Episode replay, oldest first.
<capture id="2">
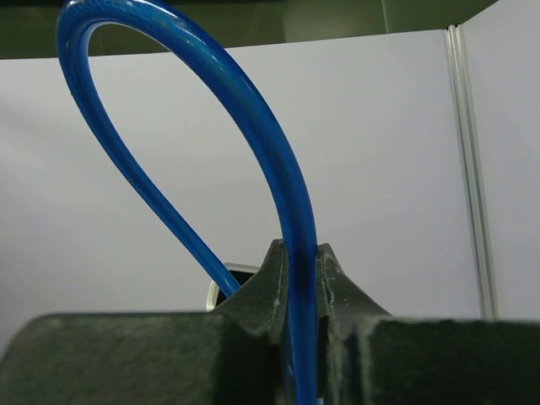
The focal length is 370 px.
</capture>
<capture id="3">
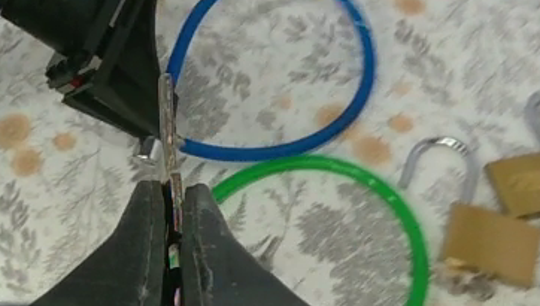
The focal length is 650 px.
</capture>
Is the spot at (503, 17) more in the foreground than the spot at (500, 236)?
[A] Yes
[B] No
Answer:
[B]
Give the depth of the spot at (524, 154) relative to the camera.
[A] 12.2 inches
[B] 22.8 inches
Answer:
[B]
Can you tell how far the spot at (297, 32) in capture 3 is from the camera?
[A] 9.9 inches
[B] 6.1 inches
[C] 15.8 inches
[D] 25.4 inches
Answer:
[D]
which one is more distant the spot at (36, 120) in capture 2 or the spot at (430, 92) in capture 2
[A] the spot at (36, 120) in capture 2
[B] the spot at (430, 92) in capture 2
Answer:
[B]
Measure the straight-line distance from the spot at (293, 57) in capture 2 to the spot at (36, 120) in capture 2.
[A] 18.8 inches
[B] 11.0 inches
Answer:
[A]
